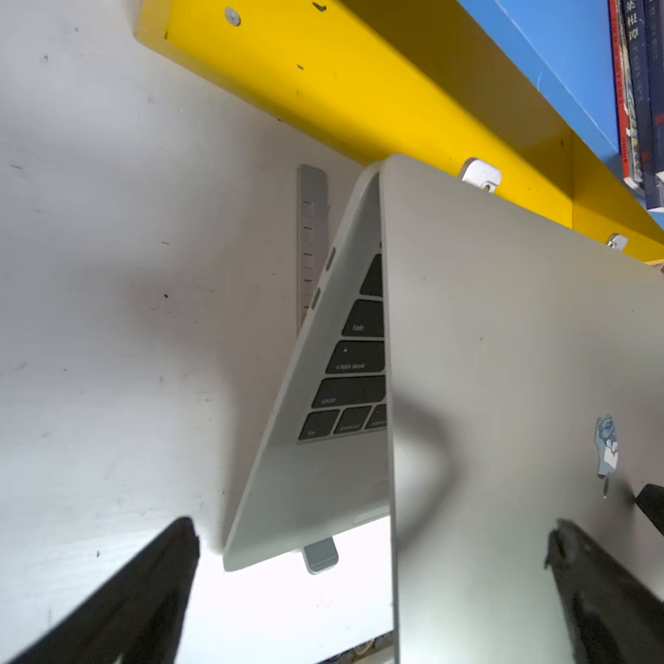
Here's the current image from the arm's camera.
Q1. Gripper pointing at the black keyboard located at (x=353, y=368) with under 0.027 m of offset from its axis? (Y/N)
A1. Y.

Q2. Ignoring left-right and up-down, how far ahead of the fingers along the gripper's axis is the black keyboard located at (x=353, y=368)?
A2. 0.075 m along the approach axis.

